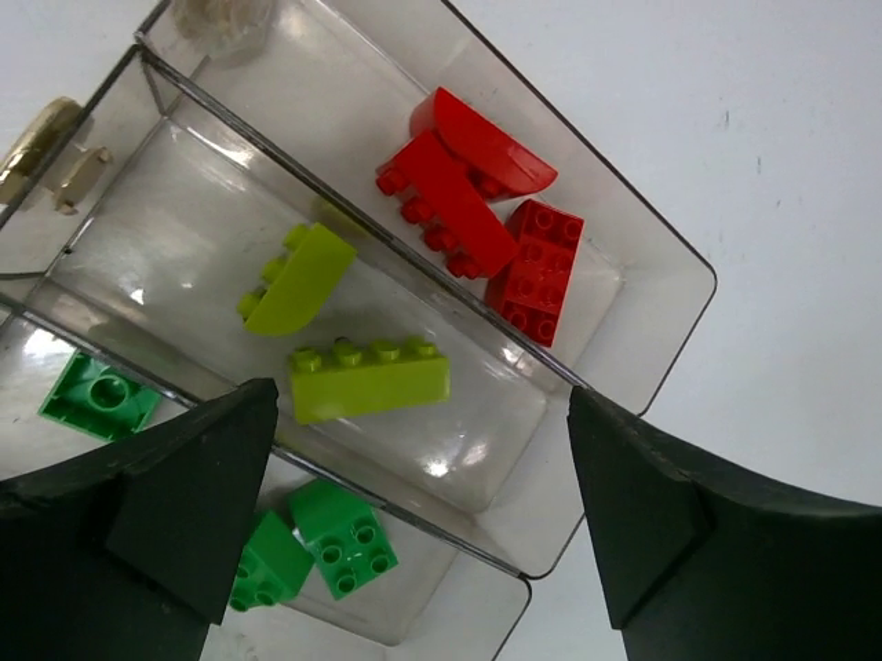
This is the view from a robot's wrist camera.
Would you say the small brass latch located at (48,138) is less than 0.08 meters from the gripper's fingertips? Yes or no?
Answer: No.
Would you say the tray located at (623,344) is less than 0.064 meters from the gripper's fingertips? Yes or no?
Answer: No.
